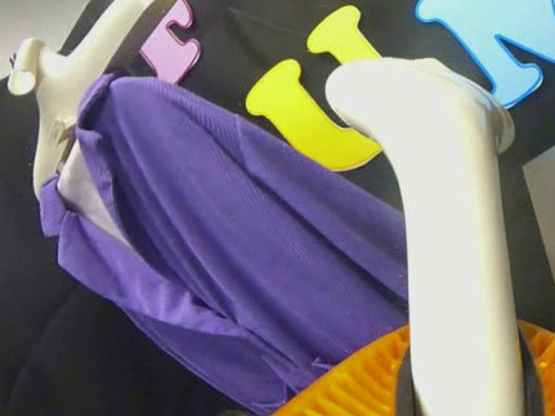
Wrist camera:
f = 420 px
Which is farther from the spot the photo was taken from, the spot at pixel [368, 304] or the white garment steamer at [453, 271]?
The spot at pixel [368, 304].
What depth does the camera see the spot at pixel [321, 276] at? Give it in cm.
35.8 centimeters.
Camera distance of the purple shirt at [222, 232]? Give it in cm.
36.6 centimeters.
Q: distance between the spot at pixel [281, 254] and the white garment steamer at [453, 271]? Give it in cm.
25.2 centimeters.
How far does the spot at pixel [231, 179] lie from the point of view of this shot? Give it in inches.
13.5 inches.
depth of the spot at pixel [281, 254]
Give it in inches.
14.2 inches.
